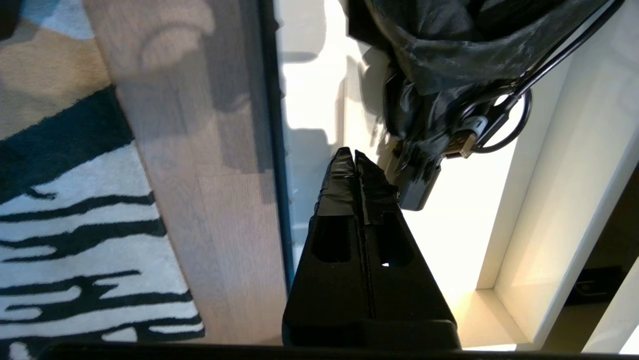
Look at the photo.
<question>What is the Euclidean distance between the striped rug at (60, 220) and pixel (180, 30)? Report lengths in centimeters.</question>
<answer>Around 40.7 centimetres, point to point.</answer>
<question>What is the Euclidean distance between pixel (580, 136) and pixel (105, 169)? Report lengths in centimeters.</question>
<answer>Around 63.4 centimetres, point to point.</answer>
<question>What is the Euclidean distance between pixel (38, 59) and pixel (57, 165)? Report lengths in centimeters.</question>
<answer>Around 16.7 centimetres, point to point.</answer>
<question>What is the Euclidean distance between pixel (546, 143) and pixel (133, 140)? Report lengths in centimeters.</question>
<answer>Around 55.8 centimetres, point to point.</answer>
